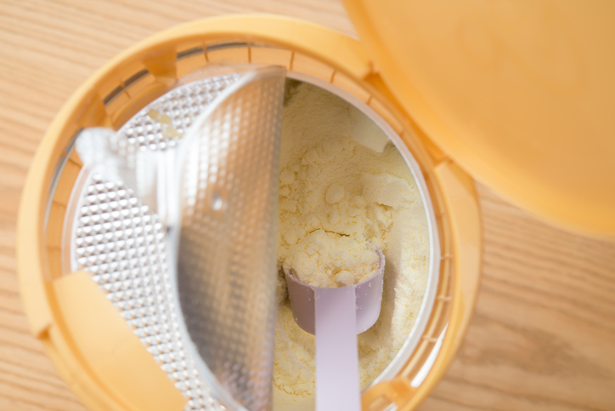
How far away does point <572, 241> sit from the point where this was shot? Roughly is fine.
154 mm
How far is the scoop bowl from me, looking through this camera? Roughly is fine.
173 mm
What distance separates point <327, 289> from the camera? Roughly is fine.
170 mm
96 mm: is point <193, 255> farther than that from the camera?
yes
What's the distance from my viewpoint to point <239, 336>? Roughly is fine.
131 mm
Give me the direct distance from point <193, 255> to the scoop bowl @ <361, 293>. Roughly is fine.
71 mm
